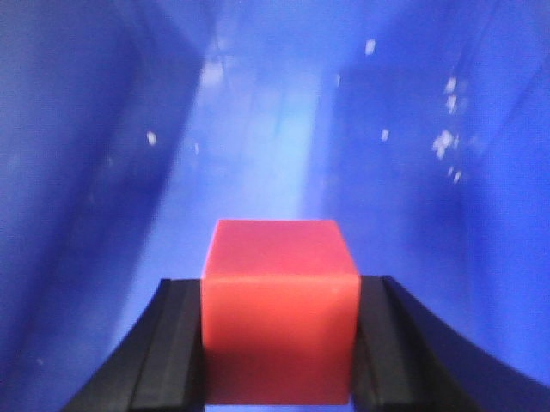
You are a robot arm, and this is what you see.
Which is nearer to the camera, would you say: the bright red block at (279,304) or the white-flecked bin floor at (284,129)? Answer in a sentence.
The bright red block sits closer.

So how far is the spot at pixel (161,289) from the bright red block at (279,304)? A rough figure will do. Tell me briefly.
About 3 centimeters, straight-line.

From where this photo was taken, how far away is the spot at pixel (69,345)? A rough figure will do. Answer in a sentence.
That's 30 centimeters.

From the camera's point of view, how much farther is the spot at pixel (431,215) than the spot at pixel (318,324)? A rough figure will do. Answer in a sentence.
Depth difference is 24 centimeters.

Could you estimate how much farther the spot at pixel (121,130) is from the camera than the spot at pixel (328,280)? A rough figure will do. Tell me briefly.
30 centimeters behind.

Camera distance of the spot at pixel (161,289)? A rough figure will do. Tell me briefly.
Maybe 10 centimeters.

